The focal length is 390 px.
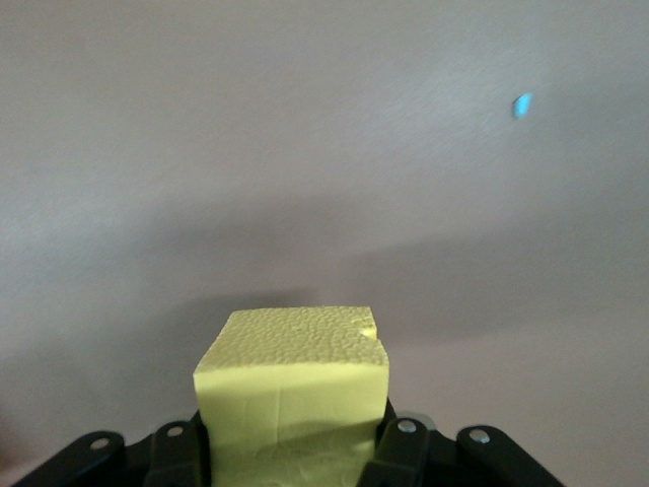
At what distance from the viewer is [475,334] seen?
263mm

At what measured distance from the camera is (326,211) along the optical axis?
0.25 m

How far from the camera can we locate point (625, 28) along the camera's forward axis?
0.23 metres

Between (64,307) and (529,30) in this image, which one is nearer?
(529,30)

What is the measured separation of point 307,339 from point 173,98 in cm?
18.2

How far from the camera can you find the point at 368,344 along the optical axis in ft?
0.42

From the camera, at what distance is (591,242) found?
0.25 m

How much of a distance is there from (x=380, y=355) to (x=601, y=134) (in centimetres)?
21.9

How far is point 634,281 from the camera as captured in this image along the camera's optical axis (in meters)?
0.26

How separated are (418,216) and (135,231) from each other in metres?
0.18

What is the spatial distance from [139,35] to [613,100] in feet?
0.94

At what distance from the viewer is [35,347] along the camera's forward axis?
0.877 ft

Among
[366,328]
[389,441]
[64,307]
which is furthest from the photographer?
[64,307]

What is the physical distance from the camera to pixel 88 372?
0.887 feet

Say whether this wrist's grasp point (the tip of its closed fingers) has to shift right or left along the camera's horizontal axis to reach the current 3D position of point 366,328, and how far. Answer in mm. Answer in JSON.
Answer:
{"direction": "right", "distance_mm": 25}

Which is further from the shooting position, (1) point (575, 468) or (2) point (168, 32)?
(1) point (575, 468)

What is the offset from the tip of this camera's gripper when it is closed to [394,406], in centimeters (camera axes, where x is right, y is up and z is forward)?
(5.8, -5.3, 10.9)

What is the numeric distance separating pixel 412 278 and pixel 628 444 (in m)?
0.20

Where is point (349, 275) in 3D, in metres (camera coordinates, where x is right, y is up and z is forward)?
(0.015, -0.020, 0.256)

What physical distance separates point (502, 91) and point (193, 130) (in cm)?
19.0

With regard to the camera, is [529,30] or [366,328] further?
[529,30]

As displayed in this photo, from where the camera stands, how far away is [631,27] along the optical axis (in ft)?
0.75

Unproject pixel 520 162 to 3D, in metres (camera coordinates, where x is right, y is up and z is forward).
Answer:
(0.121, 0.051, 0.243)

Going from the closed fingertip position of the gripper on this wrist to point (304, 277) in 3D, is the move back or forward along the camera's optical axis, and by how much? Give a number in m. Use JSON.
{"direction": "forward", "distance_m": 0.093}

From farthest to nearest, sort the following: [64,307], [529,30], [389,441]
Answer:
1. [64,307]
2. [529,30]
3. [389,441]

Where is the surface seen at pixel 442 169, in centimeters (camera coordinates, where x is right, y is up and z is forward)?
(7.2, 4.7, 24.4)

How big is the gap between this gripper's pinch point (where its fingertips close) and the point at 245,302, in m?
0.11
